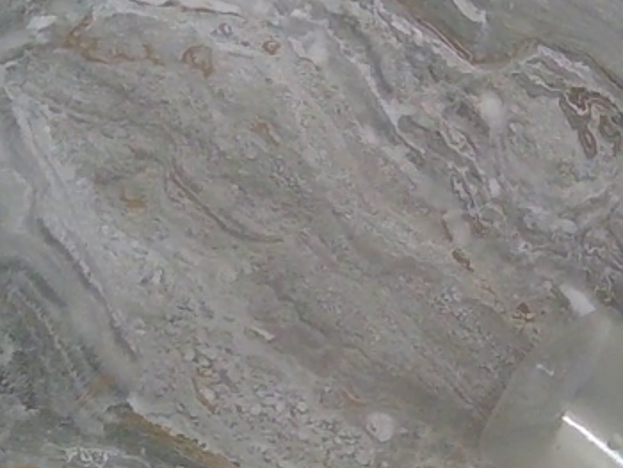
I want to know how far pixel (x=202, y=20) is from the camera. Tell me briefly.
Roughly 311 mm from the viewpoint.
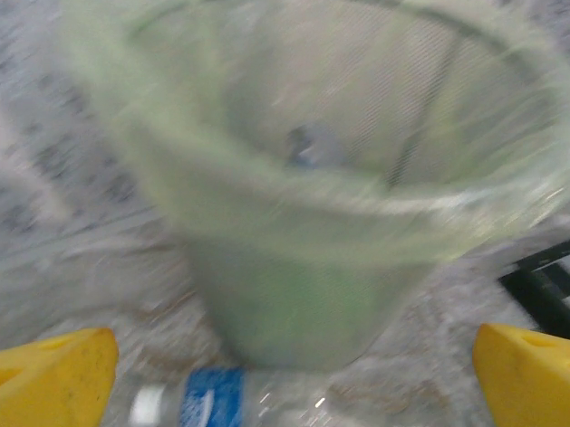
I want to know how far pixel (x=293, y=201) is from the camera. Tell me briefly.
Roughly 131 mm from the viewpoint.
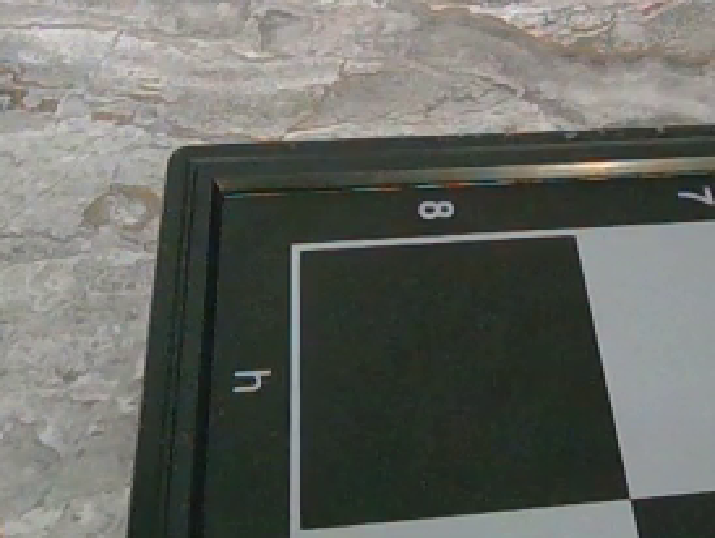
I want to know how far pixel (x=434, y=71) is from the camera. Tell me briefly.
Roughly 221 mm from the viewpoint.
